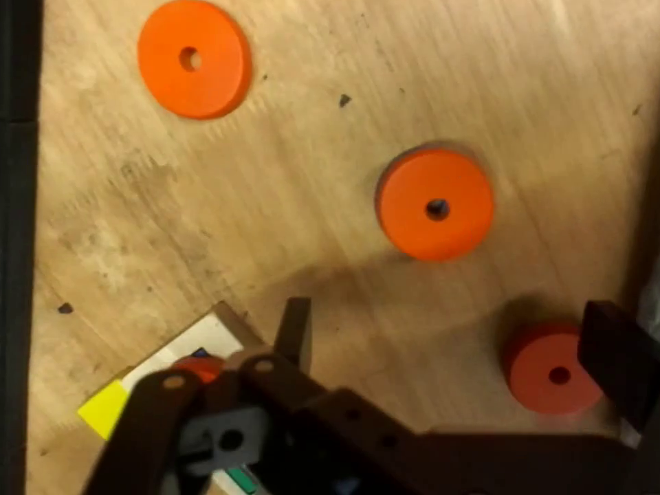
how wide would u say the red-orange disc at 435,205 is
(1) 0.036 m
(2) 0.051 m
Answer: 1
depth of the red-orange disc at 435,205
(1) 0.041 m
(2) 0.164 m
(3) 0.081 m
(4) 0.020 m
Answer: 2
